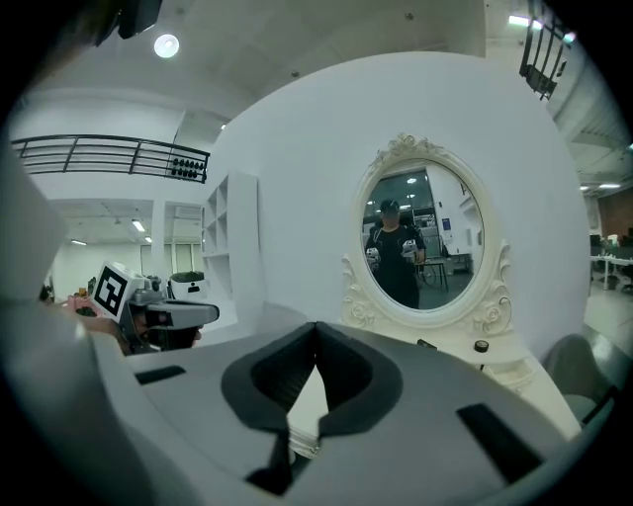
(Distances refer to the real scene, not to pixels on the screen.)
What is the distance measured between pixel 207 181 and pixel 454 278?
3.54 meters

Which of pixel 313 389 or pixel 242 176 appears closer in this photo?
pixel 313 389

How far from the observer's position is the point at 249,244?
1.05 metres

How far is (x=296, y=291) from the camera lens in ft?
2.79

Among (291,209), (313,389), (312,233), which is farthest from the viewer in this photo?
(291,209)

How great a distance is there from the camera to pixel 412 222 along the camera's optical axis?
487 millimetres

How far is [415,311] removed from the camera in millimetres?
472

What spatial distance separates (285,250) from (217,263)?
1011 millimetres

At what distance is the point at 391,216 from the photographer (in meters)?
0.53

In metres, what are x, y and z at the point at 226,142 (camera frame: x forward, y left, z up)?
(1.772, 1.408, 1.669)

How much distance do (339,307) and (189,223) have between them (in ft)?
15.47

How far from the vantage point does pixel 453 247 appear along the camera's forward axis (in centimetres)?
41.0

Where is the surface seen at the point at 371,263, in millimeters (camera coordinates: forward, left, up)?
(571, -211, -47)

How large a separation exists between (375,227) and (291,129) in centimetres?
90.7

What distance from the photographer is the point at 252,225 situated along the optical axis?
3.534 feet

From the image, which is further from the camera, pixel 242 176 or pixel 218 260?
pixel 218 260

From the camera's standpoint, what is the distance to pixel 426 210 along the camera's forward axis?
0.46 metres

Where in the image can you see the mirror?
[422,237]
